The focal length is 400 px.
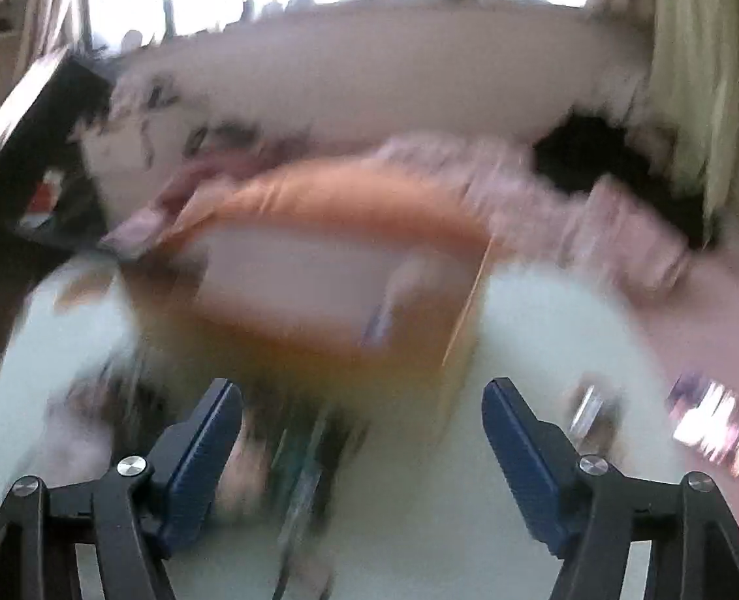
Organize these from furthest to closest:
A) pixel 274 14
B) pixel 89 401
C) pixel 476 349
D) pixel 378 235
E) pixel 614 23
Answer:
pixel 274 14
pixel 614 23
pixel 378 235
pixel 476 349
pixel 89 401

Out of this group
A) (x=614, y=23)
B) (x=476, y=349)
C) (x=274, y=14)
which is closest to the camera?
(x=476, y=349)

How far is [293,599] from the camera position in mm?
130

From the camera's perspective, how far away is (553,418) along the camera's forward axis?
207mm

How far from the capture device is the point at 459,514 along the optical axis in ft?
0.540

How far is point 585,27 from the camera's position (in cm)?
101.2

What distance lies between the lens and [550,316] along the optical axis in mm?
290

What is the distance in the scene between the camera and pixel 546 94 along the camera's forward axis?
1189 millimetres

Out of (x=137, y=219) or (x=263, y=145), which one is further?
(x=263, y=145)

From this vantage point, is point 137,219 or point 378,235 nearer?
point 378,235

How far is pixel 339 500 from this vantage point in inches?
6.85

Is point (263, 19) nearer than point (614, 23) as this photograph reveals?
No

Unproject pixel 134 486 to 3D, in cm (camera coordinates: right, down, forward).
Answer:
(-4.5, 3.7, 6.3)

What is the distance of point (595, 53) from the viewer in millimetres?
1049

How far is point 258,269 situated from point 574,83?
137.0 cm

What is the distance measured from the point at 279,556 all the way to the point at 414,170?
0.926m

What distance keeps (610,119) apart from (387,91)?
809 mm

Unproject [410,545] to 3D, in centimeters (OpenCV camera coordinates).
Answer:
(1.9, 10.8, 15.3)

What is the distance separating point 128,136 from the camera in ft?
3.994

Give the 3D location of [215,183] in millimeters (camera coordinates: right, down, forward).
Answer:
(-303, -226, 728)

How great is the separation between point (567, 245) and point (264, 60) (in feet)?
4.507

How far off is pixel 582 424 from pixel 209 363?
225 mm

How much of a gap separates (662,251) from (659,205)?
291 millimetres
